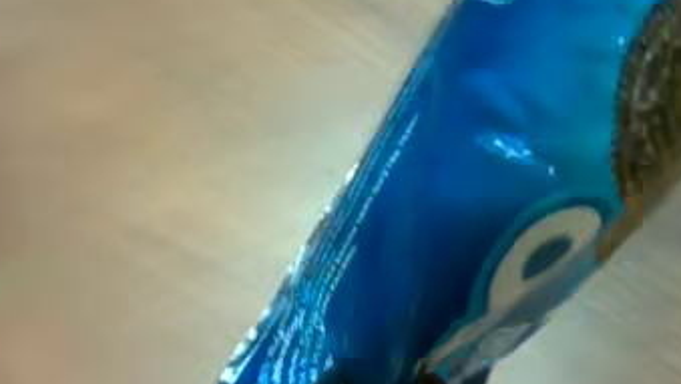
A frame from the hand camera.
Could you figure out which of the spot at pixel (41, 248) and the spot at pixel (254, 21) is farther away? spot at pixel (41, 248)
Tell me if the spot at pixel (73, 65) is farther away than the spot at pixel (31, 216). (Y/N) N.
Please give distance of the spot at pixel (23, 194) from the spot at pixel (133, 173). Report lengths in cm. 6.5
